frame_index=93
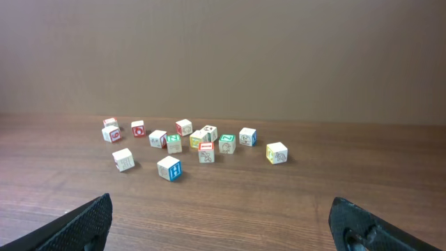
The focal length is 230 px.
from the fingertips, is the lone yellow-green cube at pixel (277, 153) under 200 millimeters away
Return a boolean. False
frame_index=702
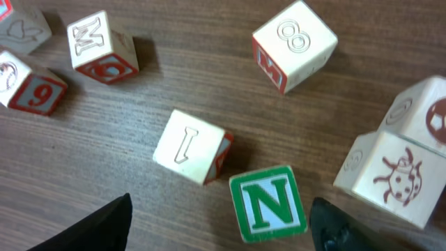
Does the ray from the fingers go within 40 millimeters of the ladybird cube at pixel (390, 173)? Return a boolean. False
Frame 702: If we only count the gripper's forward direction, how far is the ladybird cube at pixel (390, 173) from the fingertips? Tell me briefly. Roughly 10 millimeters.
